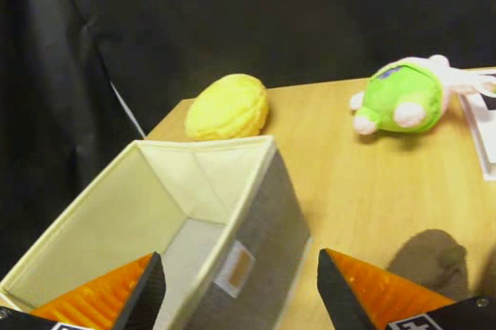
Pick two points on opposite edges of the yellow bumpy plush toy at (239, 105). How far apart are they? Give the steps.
True span ≈ 13.8 cm
Opposite edges: (190, 109), (268, 104)
Apparent span = √((268 − 190)² + (109 − 104)²) = 78 px
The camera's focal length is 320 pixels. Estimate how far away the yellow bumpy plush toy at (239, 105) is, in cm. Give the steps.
Depth = focal length × true span / apparent span = 320 × 13.8 / 78 = 56.6 cm
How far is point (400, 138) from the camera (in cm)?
42.8
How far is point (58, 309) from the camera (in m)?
0.08
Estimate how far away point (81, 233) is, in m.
0.28
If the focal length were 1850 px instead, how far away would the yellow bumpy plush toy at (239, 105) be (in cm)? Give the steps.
Depth = focal length × true span / apparent span = 1850 × 13.8 / 78 = 327.3 cm
